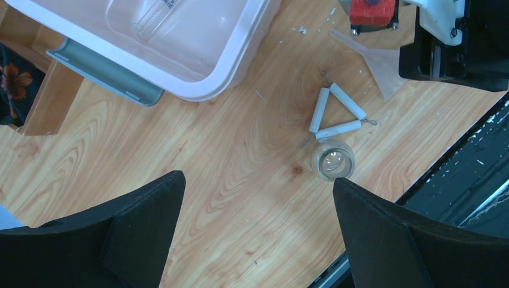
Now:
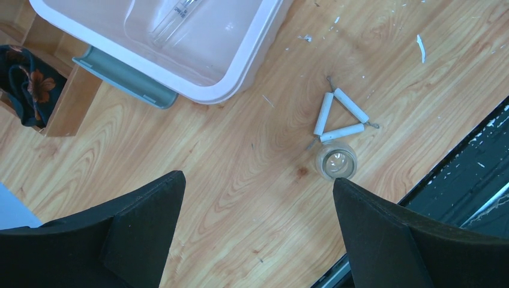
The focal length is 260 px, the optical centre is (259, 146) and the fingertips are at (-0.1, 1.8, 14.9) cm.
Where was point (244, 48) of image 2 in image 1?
[234, 40]
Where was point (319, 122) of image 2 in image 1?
[314, 118]
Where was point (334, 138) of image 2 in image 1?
[329, 135]
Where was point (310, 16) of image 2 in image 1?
[304, 7]
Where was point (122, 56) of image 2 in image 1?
[101, 48]
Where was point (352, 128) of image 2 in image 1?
[349, 124]
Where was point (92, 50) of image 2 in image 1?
[68, 42]
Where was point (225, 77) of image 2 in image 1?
[214, 71]
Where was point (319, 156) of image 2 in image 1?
[315, 154]
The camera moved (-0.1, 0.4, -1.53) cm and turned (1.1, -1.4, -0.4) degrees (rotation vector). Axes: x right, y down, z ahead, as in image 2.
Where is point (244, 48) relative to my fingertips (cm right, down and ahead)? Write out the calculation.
Same point in image 1: (234, 40)
Lens distortion: small
Corrected for the turn = (234, 40) rotated by (-1.1, 1.4, 0.4) degrees = (241, 46)
Shift in x = 241 − 244 = -3 px, too small to triangulate
Estimated depth ≈ 20.0 cm
Right of the camera = (x − centre x) × depth / focal length = (244 − 259) × 20.0 / 260 = -1.2 cm
Down from the camera = (y − centre y) × depth / focal length = (48 − 146) × 20.0 / 260 = -7.5 cm
From the fingertips = (right, down, depth) − fingertips = (-1.2, -7.5, 20.0) − (-0.1, 1.8, 14.9) = (-1.1, -9.3, 5.1) cm
If I closed now, would that point be between the fingertips? no
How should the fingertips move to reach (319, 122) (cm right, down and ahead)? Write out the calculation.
Same point in image 1: (314, 118)
Lens distortion: small
Corrected for the turn = (314, 118) rotated by (-1.1, 1.4, 0.4) degrees = (321, 123)
Shift in x = 321 − 319 = 2 px, too small to triangulate
Estimated depth ≈ 32.2 cm
Right of the camera = (x − centre x) × depth / focal length = (319 − 259) × 32.2 / 260 = 7.4 cm
Down from the camera = (y − centre y) × depth / focal length = (122 − 146) × 32.2 / 260 = -3.0 cm
From the fingertips = (right, down, depth) − fingertips = (7.4, -3.0, 32.2) − (-0.1, 1.8, 14.9) = (7.5, -4.8, 17.3) cm
If I closed now, would that point be between the fingertips? no
